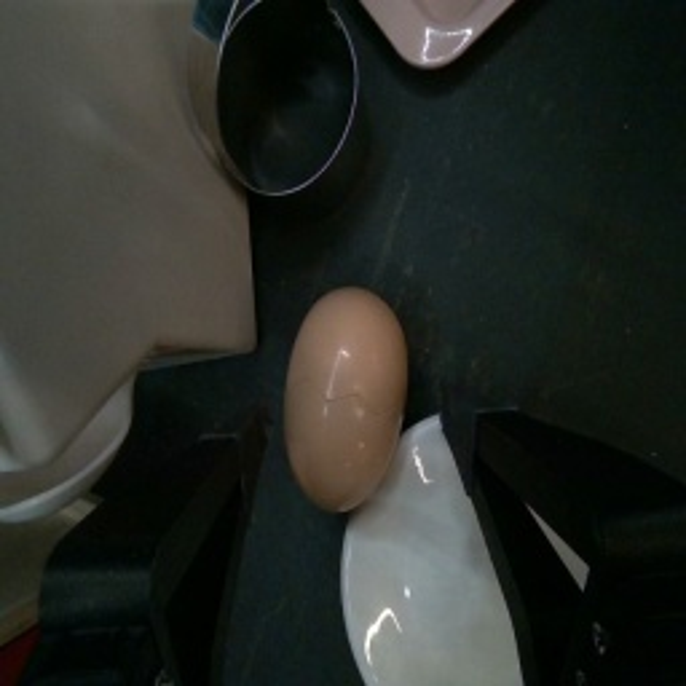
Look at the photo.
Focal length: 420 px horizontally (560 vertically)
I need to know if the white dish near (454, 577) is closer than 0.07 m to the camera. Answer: no
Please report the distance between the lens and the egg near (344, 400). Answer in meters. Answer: 0.147 m, roughly.
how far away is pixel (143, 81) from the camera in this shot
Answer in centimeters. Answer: It's roughly 12.9 cm from the lens.
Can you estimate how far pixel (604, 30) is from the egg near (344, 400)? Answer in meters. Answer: That's roughly 0.160 m.
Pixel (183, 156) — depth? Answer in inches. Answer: It's about 5.8 in away.
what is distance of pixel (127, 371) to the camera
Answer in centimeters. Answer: 11.6 cm, roughly.
